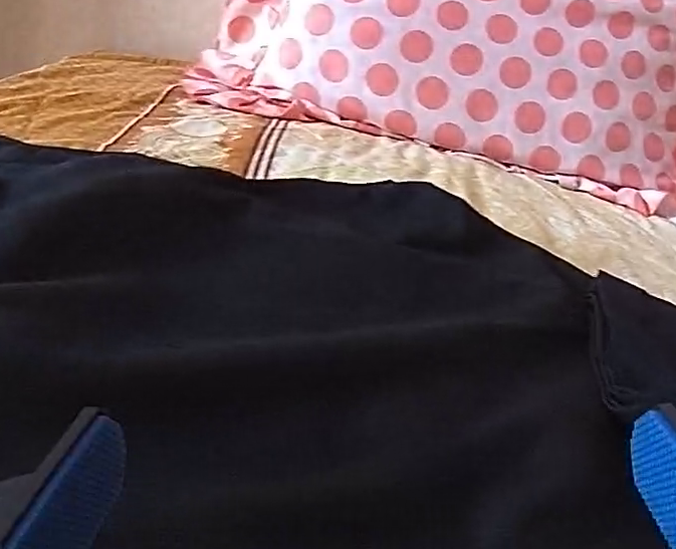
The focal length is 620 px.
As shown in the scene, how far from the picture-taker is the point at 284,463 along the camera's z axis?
167 millimetres

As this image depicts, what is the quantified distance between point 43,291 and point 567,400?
19.9cm

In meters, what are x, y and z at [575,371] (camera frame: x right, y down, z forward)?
(0.102, 0.043, 0.252)

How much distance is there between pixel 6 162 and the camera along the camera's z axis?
0.273 metres

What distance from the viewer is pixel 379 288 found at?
0.866ft

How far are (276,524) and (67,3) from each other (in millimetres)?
697

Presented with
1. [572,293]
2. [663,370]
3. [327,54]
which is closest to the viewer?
[663,370]

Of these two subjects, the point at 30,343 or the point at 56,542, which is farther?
the point at 30,343

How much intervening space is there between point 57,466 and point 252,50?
548mm

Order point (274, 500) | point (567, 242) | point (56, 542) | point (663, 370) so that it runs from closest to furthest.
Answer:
point (56, 542) < point (274, 500) < point (663, 370) < point (567, 242)

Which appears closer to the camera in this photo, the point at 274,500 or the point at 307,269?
the point at 274,500

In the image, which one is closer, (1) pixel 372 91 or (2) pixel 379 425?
(2) pixel 379 425

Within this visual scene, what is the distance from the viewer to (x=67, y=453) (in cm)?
9.3

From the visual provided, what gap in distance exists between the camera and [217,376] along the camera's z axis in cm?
18.5

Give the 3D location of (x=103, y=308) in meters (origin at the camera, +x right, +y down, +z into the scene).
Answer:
(-0.079, 0.012, 0.197)

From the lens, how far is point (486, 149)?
0.527 m

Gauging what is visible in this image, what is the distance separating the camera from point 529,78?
50.3 cm

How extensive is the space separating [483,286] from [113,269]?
6.59 inches

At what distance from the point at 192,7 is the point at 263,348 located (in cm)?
55.7

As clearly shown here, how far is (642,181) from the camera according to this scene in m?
0.529

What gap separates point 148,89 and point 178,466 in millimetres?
425

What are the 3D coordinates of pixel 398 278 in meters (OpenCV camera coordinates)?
(0.027, 0.002, 0.272)

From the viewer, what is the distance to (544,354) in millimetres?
255
